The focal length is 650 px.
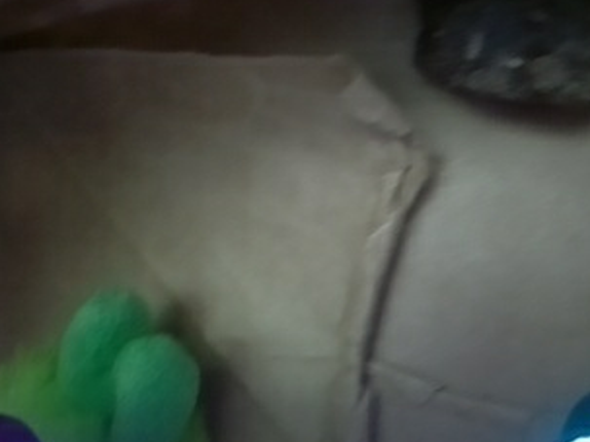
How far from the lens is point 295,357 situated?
0.112 m

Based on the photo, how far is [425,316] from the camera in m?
0.107

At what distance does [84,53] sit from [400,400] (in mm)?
86

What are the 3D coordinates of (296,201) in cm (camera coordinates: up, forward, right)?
(0.3, 11.1, 0.0)

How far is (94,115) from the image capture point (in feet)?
0.396

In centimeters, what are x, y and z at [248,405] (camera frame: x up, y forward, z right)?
(-3.3, 11.5, -0.8)

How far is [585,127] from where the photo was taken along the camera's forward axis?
0.333ft

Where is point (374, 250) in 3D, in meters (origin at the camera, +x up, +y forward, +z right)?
(-0.005, 0.109, 0.013)

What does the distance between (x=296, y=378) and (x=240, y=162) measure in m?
0.039

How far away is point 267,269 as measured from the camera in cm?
11.3

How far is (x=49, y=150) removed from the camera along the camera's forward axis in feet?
0.404

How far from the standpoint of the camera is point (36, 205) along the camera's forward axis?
0.408 feet

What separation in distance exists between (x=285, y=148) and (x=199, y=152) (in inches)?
0.63

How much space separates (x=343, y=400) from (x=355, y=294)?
1.8cm

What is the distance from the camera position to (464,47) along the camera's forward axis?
0.088m

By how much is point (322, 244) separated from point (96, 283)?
0.045 metres

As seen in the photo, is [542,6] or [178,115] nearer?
[542,6]

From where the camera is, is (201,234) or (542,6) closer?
(542,6)

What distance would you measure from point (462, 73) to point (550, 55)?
12 millimetres

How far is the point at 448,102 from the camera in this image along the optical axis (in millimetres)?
106
